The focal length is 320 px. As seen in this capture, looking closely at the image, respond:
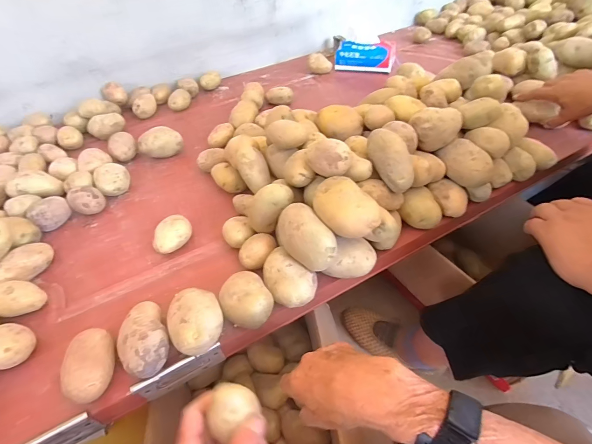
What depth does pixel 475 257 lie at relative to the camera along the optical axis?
2.954 feet

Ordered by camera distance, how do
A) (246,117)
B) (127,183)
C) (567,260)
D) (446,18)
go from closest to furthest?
(567,260) < (127,183) < (246,117) < (446,18)

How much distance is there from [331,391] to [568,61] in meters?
0.855

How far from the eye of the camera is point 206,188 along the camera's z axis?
0.592 metres

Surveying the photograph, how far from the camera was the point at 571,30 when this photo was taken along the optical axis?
76.8 cm

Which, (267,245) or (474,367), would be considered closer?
(267,245)

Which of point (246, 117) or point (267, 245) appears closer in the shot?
point (267, 245)

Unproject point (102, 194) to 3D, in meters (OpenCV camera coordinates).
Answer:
(-0.343, -0.048, 0.562)

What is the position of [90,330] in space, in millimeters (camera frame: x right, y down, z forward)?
(-245, 130, 379)

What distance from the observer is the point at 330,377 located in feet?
0.914

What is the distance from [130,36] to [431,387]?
96.1 cm

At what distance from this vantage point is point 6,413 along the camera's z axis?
1.159ft

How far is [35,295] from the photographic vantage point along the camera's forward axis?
1.422 feet

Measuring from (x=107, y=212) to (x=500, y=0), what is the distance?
4.542ft

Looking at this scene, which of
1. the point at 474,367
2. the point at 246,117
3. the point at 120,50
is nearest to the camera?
the point at 474,367

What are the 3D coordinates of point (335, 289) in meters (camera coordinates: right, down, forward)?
(0.055, 0.095, 0.446)

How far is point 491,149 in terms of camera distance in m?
0.495

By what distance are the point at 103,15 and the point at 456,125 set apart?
0.822m

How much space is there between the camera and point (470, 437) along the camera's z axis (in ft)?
0.709

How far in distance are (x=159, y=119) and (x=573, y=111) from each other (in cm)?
88.4

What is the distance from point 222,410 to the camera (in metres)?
0.294

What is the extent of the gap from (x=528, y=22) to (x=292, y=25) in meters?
0.686
